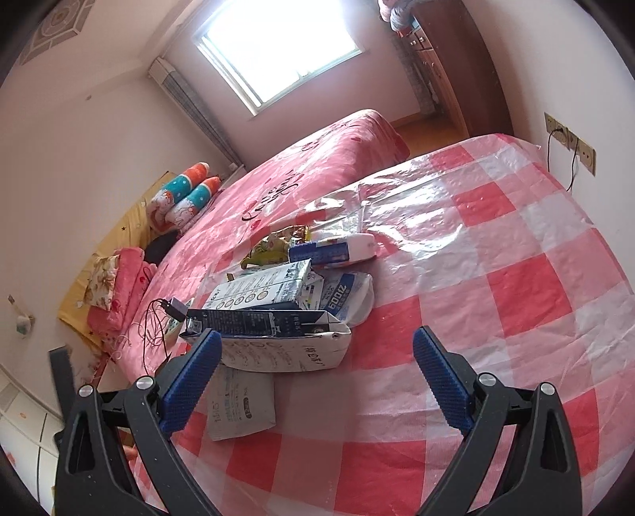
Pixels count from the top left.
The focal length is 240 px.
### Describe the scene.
A bedroom is seen at a tilt, with a plastic-covered, red and white checked surface in front holding boxes, packets and a tube. Behind it is a bed with a pink cover, and a bright window is set in the far wall. Black gripper jaws with blue pads reach in from the bottom of the view.

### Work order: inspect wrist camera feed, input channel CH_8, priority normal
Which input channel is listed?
CH_8

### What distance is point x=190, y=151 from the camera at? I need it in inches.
approx. 98.0 inches

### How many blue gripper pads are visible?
Two

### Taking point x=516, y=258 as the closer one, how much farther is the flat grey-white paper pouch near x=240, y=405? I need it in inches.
approx. 1.5 inches

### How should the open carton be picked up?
Grip it gently by its sides so the thin cardboard isn't crushed and nothing inside spills.

